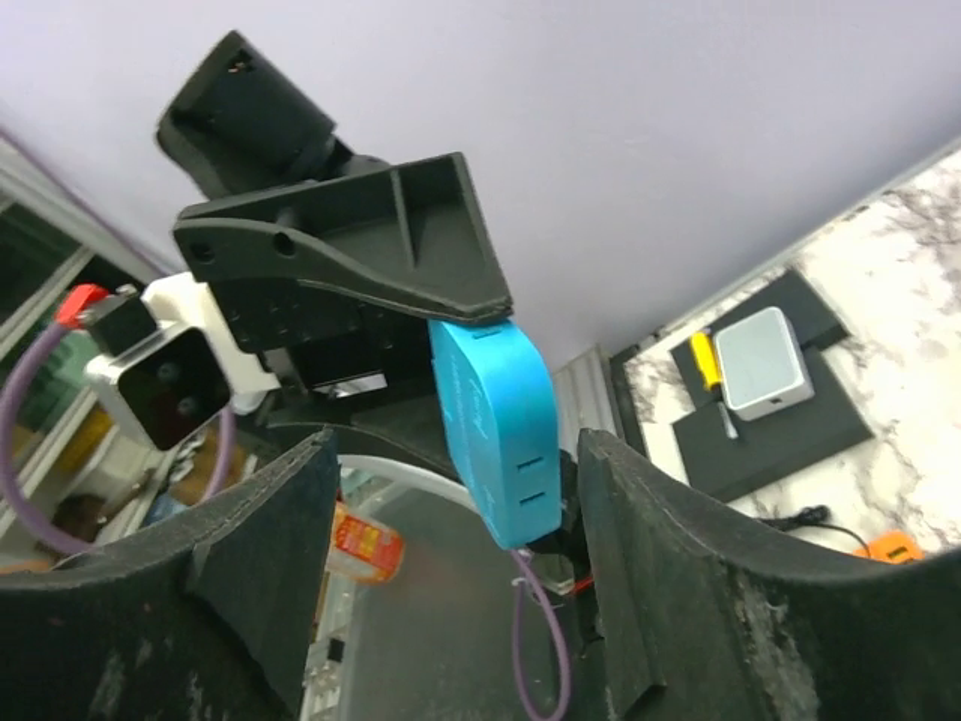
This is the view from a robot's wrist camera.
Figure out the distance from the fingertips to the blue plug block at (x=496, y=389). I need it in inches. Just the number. 0.9
